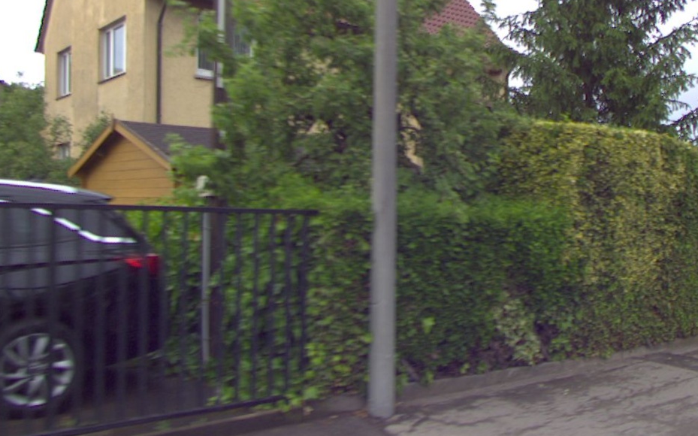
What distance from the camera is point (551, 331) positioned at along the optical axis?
261 inches

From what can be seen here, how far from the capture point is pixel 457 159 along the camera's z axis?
6419 millimetres

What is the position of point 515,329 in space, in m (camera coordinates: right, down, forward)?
(1.43, 0.91, 6.28)

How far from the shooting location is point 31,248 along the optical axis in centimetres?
481

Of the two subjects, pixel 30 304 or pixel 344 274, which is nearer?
pixel 30 304

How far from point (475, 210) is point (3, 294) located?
132 inches

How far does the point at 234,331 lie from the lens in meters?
5.88

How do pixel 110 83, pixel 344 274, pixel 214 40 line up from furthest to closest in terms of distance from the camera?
pixel 110 83 > pixel 214 40 > pixel 344 274

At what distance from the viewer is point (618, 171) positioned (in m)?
6.82

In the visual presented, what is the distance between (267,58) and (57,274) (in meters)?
2.87

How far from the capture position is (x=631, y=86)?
12.0 m

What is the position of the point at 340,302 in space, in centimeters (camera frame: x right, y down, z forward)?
(-5, 55, 509)

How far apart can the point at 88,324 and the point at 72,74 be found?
19456 millimetres

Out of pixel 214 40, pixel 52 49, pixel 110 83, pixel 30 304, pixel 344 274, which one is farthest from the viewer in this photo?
pixel 52 49

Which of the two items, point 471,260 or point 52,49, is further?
point 52,49

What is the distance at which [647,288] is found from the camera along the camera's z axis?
7337mm

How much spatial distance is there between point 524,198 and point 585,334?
1.38 metres

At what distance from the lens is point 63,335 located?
193 inches

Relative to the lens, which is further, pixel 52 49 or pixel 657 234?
pixel 52 49

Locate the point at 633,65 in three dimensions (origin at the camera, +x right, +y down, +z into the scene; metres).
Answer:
(4.97, -2.56, 12.69)

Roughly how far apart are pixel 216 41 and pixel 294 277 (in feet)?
6.83

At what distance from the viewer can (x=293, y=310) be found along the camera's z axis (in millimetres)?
5376

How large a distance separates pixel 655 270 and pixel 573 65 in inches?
243
